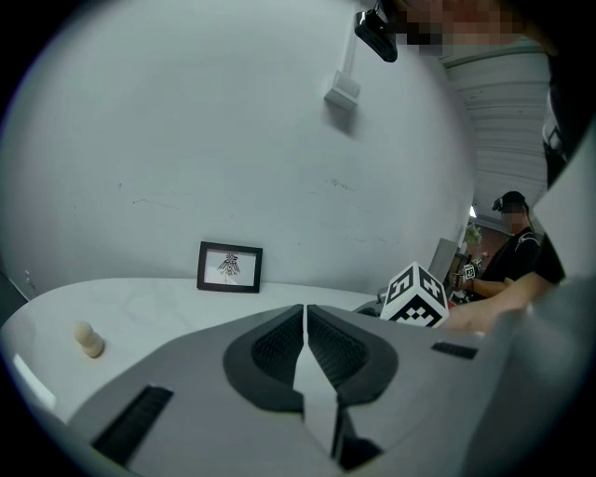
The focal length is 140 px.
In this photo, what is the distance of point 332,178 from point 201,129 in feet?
1.146

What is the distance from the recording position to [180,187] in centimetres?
25.5

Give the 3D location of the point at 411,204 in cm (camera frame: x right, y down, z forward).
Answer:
(48.7, -14.6, 51.4)

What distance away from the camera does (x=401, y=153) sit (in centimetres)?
42.2

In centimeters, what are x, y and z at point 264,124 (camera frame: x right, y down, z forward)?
(-8.2, -26.7, 27.3)

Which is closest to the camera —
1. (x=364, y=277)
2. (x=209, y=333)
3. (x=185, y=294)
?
(x=209, y=333)

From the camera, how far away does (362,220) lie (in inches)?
17.41

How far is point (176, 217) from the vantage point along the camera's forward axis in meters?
0.268

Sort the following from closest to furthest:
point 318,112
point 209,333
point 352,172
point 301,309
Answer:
point 209,333 → point 301,309 → point 318,112 → point 352,172

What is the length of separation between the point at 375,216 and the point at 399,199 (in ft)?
0.476

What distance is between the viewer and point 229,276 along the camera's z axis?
0.317 meters

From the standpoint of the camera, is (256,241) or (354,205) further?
(354,205)

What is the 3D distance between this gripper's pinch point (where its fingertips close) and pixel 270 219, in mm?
269

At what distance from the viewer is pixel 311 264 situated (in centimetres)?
42.2

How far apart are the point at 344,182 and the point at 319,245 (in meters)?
0.199

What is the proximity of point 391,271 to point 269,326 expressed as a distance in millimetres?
695

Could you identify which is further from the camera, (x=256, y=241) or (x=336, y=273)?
(x=336, y=273)

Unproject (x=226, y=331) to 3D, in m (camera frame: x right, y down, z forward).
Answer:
(-0.042, 0.053, 0.067)

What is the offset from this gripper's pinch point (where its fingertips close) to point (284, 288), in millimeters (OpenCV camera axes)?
(-52, 92, 279)

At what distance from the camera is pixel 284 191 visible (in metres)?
0.337

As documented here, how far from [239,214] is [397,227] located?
0.583m

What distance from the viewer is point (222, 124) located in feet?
0.799

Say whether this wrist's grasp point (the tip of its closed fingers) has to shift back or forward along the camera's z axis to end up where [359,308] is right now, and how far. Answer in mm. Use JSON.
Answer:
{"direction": "forward", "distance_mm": 141}

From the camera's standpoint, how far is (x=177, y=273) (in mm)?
296

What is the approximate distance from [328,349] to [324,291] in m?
0.360

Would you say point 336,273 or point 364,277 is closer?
point 336,273

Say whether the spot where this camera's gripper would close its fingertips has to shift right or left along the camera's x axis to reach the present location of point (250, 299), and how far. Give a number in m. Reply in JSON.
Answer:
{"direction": "left", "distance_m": 0.127}
